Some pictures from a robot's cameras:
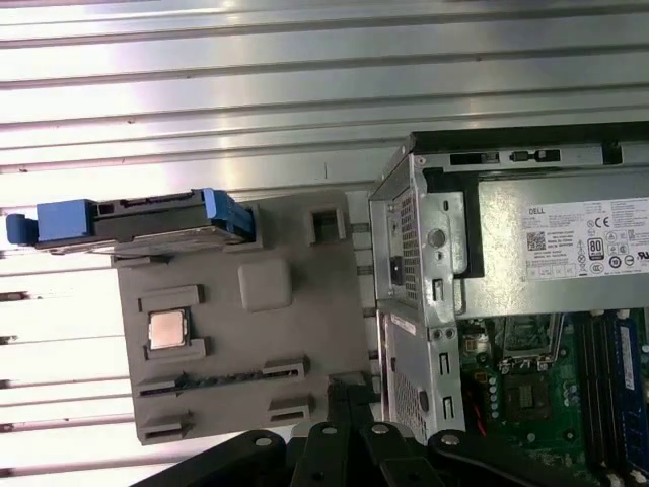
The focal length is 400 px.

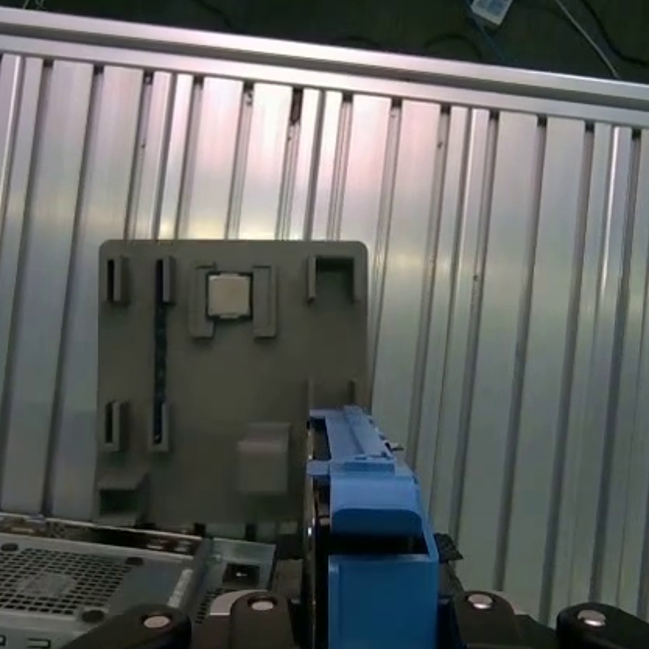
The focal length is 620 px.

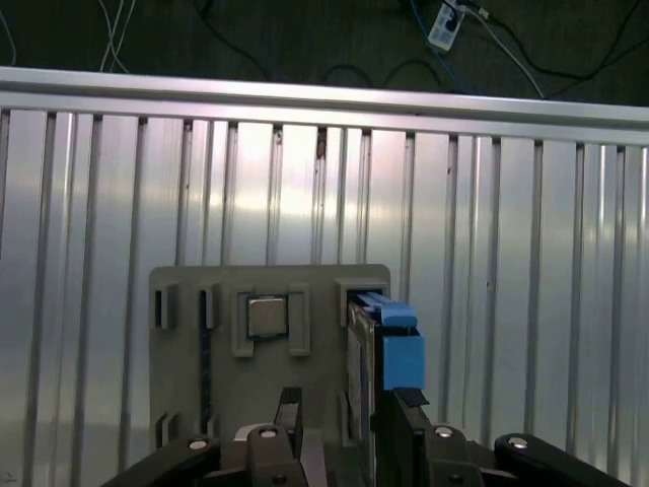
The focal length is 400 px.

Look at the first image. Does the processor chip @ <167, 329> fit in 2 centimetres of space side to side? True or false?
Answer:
False
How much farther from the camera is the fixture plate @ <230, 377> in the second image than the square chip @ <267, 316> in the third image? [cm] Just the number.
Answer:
13.9
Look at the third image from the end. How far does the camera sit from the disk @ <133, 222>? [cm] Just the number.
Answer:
22.2
